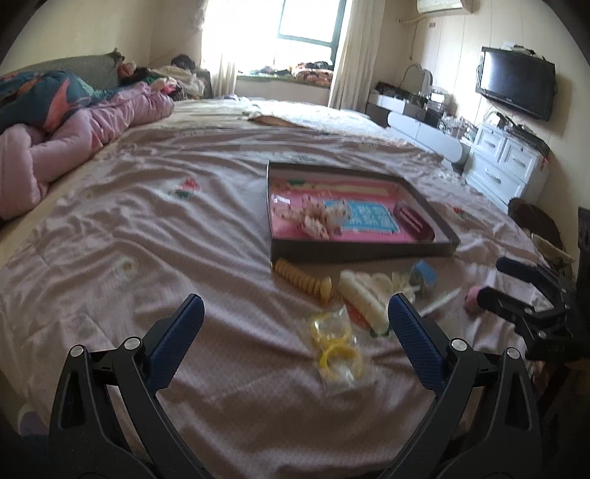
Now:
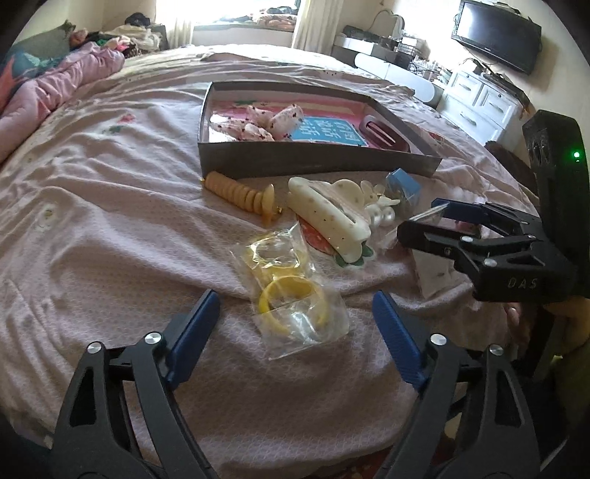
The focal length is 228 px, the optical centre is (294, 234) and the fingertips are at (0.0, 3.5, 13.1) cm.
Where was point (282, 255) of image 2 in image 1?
[336, 331]
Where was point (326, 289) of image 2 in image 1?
[362, 354]
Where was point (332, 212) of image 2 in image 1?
[370, 300]
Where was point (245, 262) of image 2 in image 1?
[311, 334]
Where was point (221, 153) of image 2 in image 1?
[288, 246]
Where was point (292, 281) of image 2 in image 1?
[343, 348]
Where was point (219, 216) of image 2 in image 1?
[289, 298]
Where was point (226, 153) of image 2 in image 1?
[292, 246]
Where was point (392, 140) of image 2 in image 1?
[420, 226]
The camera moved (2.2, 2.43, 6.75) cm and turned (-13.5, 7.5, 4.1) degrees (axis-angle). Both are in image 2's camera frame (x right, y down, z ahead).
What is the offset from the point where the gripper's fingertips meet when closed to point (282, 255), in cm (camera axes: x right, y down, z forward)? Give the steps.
In image 1: (336, 331)
Lens distortion: too large to triangulate
Depth ≈ 13.3 cm
Right of the camera = (x - centre x) * depth / focal length = (282 - 294) * 13.3 / 228 = -0.7 cm
Down from the camera = (y - centre y) * depth / focal length = (255 - 234) * 13.3 / 228 = 1.2 cm
From the fingertips = (right, down, depth) - fingertips = (-0.7, 1.2, 13.3) - (0.0, 3.5, 13.1) = (-0.7, -2.3, 0.2) cm
If I closed now, would that point be between the fingertips? no
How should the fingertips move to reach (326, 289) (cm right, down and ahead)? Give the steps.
In image 1: (362, 354)
Lens distortion: too large to triangulate
Depth ≈ 12.3 cm
Right of the camera = (x - centre x) * depth / focal length = (326 - 294) * 12.3 / 228 = 1.7 cm
Down from the camera = (y - centre y) * depth / focal length = (289 - 234) * 12.3 / 228 = 3.0 cm
From the fingertips = (right, down, depth) - fingertips = (1.7, 3.0, 12.3) - (0.0, 3.5, 13.1) = (1.7, -0.5, -0.8) cm
If I closed now, would that point be between the fingertips? yes
